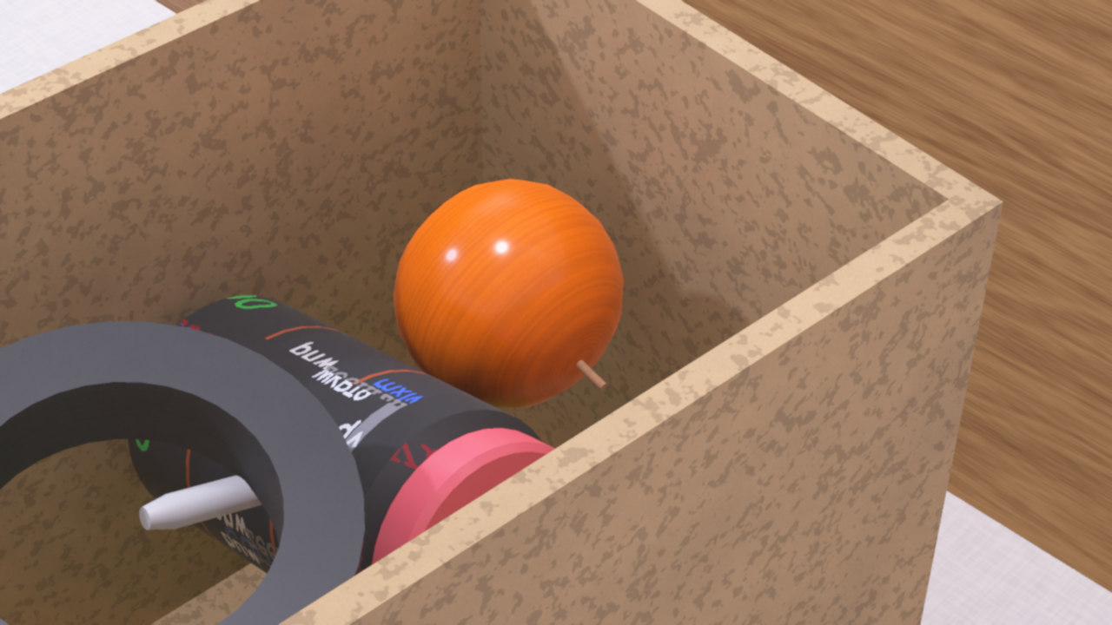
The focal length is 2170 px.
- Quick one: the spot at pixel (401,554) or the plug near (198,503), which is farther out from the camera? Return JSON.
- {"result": "plug near (198,503)"}
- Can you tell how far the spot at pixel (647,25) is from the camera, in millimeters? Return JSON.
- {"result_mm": 602}
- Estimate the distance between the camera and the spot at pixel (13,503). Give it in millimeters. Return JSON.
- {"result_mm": 638}
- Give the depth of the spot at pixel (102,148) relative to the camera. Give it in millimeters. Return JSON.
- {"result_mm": 588}
